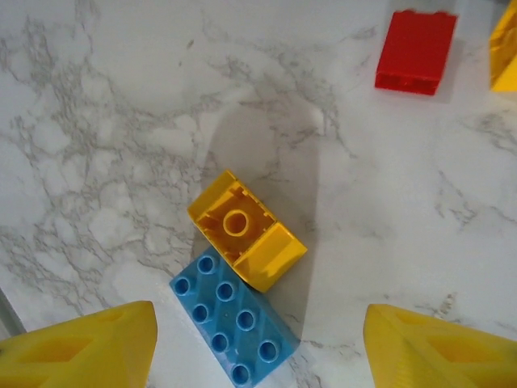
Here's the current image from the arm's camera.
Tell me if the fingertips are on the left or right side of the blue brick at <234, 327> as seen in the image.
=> right
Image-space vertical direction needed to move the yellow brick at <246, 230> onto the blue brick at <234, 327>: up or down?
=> down
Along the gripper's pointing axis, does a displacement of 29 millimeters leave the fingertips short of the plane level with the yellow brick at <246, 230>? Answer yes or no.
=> yes
